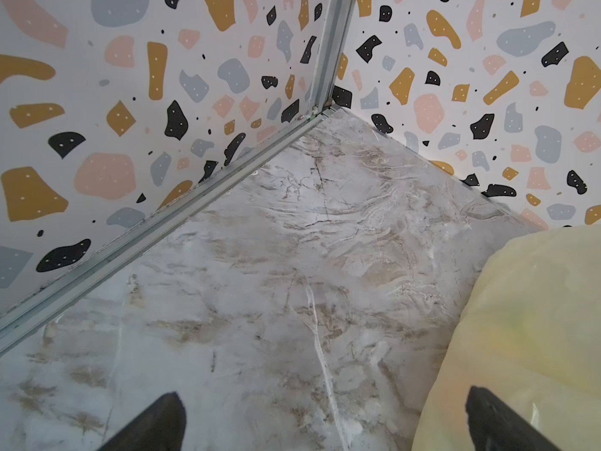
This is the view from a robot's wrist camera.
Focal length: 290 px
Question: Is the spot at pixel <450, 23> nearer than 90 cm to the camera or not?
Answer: yes

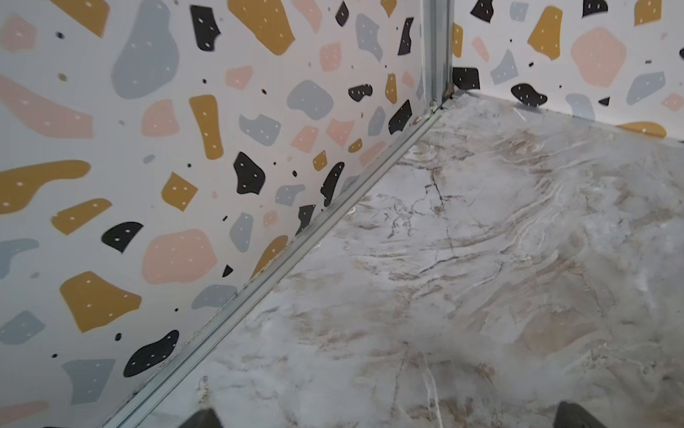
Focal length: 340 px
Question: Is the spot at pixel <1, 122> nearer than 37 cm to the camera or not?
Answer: yes

